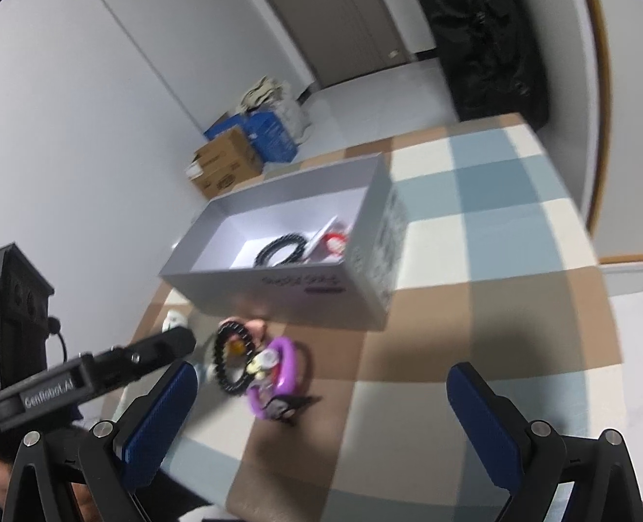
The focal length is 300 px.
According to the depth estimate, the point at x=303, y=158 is 147.3 cm from the camera.
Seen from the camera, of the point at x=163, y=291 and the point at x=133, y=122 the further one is the point at x=133, y=122.
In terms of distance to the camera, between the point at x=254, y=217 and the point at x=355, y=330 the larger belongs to the point at x=254, y=217.
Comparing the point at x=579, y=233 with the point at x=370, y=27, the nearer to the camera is the point at x=579, y=233.
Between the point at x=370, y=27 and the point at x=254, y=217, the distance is 239.8 cm.
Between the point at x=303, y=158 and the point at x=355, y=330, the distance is 141.4 cm.
